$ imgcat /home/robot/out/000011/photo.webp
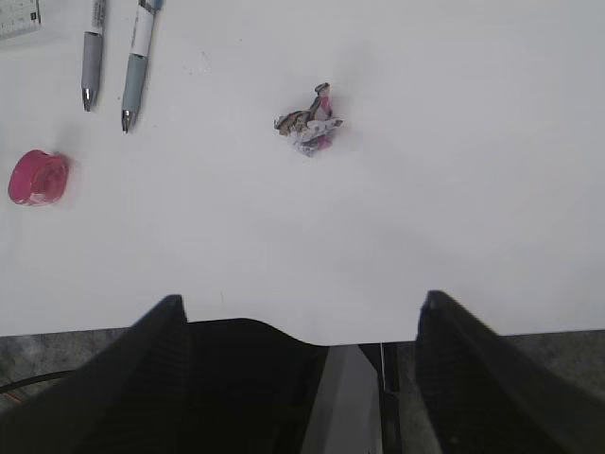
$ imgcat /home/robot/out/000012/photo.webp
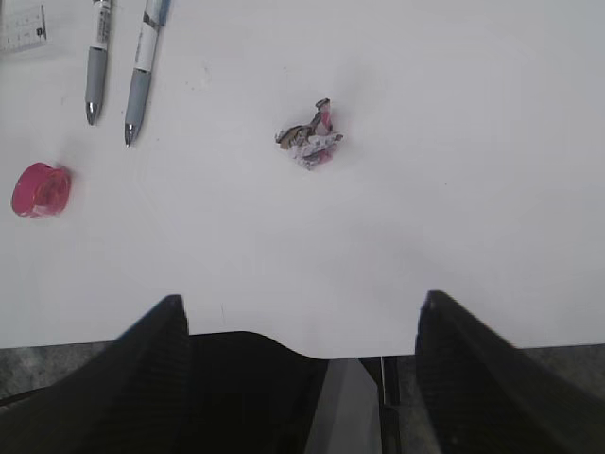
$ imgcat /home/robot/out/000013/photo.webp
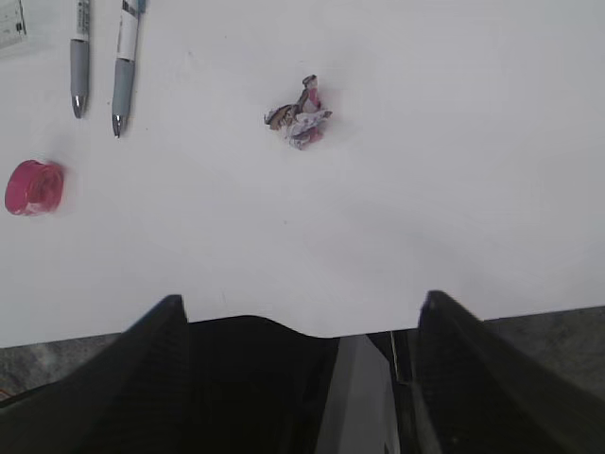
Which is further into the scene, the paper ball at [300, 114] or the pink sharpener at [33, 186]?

Of the paper ball at [300, 114] and the pink sharpener at [33, 186], the camera is farther from the pink sharpener.

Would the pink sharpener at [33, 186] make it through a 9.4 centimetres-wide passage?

yep

